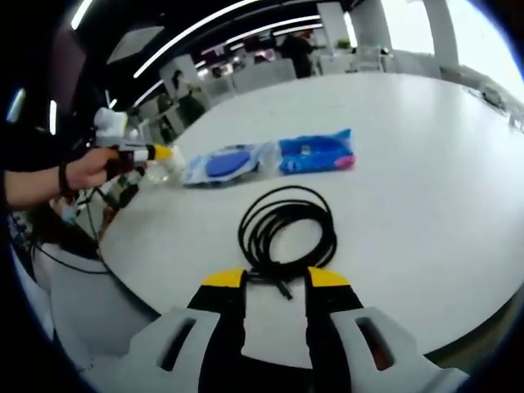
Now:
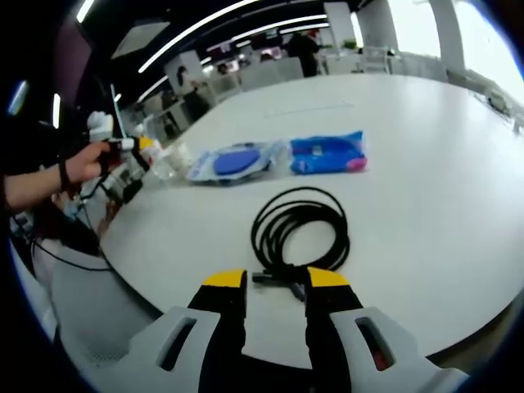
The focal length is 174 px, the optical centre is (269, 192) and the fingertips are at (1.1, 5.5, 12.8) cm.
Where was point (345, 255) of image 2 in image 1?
[333, 252]
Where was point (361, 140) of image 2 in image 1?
[349, 138]
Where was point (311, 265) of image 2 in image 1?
[306, 264]
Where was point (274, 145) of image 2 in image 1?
[264, 146]
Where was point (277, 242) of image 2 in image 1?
[265, 241]
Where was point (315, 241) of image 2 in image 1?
[302, 239]
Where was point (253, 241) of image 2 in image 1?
[241, 240]
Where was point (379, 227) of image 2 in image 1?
[367, 223]
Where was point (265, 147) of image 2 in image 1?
[255, 148]
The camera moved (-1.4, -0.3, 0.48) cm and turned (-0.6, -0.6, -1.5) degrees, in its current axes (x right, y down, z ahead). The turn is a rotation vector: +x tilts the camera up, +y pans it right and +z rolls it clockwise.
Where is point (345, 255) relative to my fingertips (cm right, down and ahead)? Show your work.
Same point in image 1: (333, 252)
Lens distortion: too large to triangulate
Depth ≈ 15.8 cm
Right of the camera ≈ 7.9 cm
Down from the camera ≈ 6.5 cm
From the fingertips = (right, down, depth) - fingertips = (7.9, 6.5, 15.8) - (1.1, 5.5, 12.8) = (6.8, 1.0, 3.0) cm
Would the fingertips close on that exact spot? no
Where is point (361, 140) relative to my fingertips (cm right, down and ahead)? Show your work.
Same point in image 1: (349, 138)
Lens distortion: too large to triangulate
Depth ≈ 24.5 cm
Right of the camera ≈ 15.0 cm
Down from the camera ≈ -8.5 cm
From the fingertips = (right, down, depth) - fingertips = (15.0, -8.5, 24.5) - (1.1, 5.5, 12.8) = (13.9, -14.0, 11.7) cm
Would the fingertips close on that exact spot? no
